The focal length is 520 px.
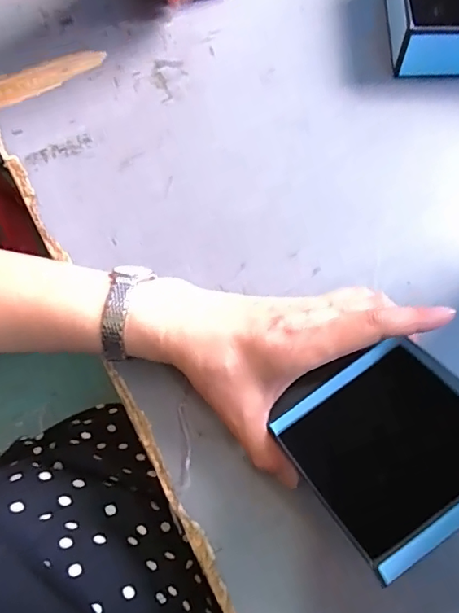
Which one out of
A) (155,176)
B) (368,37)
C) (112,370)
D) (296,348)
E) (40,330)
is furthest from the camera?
(368,37)

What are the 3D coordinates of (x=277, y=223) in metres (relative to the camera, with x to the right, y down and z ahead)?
(0.034, -0.058, 0.374)

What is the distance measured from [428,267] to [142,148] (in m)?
0.225

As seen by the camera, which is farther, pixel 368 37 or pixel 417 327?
pixel 368 37

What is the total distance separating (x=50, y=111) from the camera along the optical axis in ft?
1.355

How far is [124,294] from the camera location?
0.300m

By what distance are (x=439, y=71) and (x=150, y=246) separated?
0.258 m

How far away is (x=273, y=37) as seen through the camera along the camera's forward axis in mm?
428

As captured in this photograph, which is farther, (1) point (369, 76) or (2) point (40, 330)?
(1) point (369, 76)

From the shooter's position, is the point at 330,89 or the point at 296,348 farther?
the point at 330,89

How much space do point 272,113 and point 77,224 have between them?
0.544 feet

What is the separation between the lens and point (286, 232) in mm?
369

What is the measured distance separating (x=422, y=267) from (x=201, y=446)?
0.195 metres

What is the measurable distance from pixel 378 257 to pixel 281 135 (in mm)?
118

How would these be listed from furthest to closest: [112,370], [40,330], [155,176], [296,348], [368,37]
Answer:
[368,37] > [155,176] > [112,370] > [40,330] > [296,348]

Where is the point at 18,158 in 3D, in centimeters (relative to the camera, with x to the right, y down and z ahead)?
(-15.2, -10.5, 39.9)

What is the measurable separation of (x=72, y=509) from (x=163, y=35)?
0.367m

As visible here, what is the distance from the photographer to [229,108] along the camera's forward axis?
1.330 feet

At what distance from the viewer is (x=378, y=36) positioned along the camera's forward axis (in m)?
0.434

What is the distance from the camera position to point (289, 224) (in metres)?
0.372

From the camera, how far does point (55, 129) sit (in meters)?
0.405

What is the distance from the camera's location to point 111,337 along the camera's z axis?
29.5 cm

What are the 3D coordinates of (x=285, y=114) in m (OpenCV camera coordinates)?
(0.043, -0.143, 0.404)
